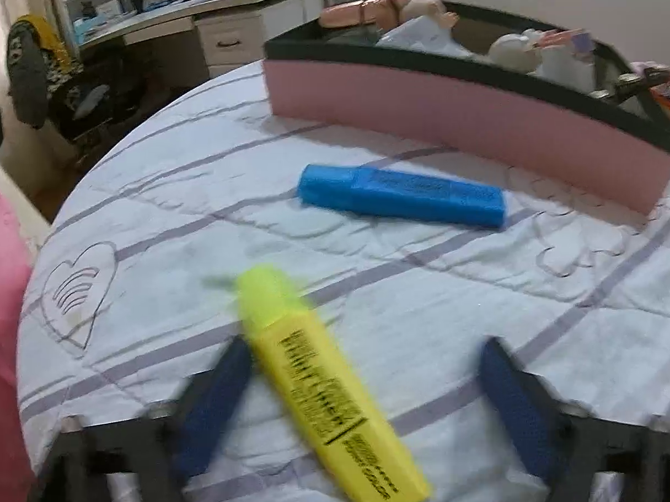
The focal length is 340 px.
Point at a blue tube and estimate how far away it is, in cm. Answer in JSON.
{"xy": [368, 191], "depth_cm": 15.6}
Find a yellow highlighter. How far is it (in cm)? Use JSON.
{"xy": [337, 417], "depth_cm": 8.8}
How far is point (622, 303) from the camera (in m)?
0.12
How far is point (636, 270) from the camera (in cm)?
13.2
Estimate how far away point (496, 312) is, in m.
0.13
